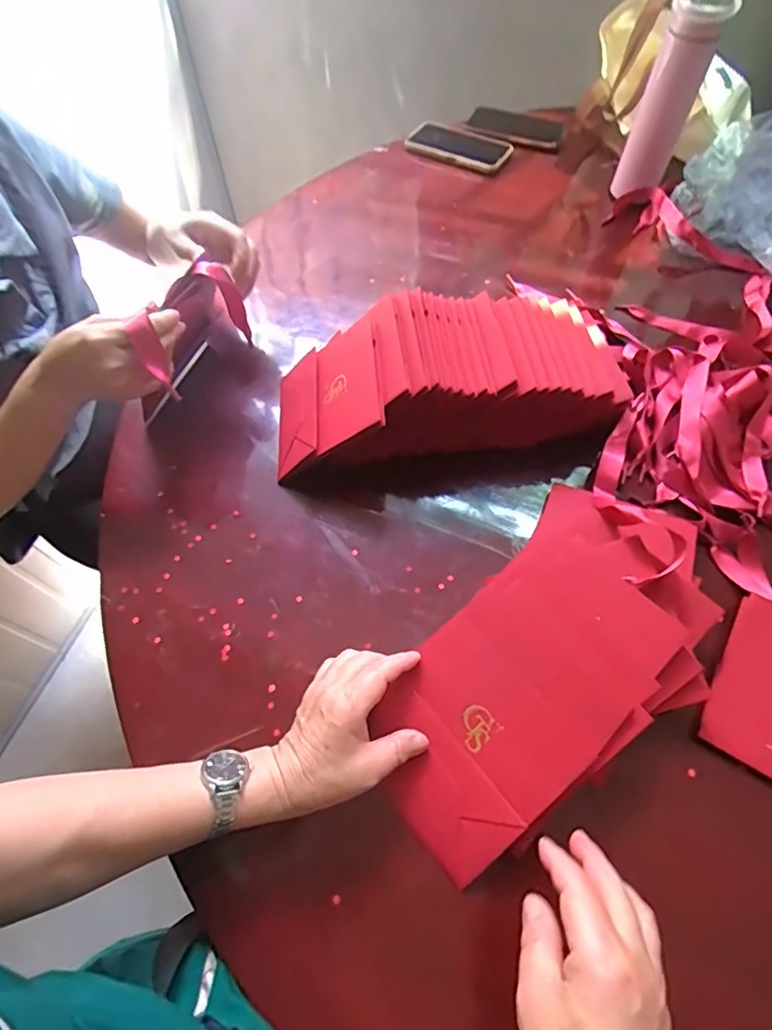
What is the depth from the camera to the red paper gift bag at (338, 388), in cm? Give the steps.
Opposite edges: (366, 314), (279, 482)
Real span across the line of sight ≈ 19.2 cm
Span in the image = √((366 - 279)² + (482 - 314)²) = 189 px
Focal length ≈ 520 px
Distance = focal length · real span / span in the image = 520 · 19.2 / 189 = 52.8 cm
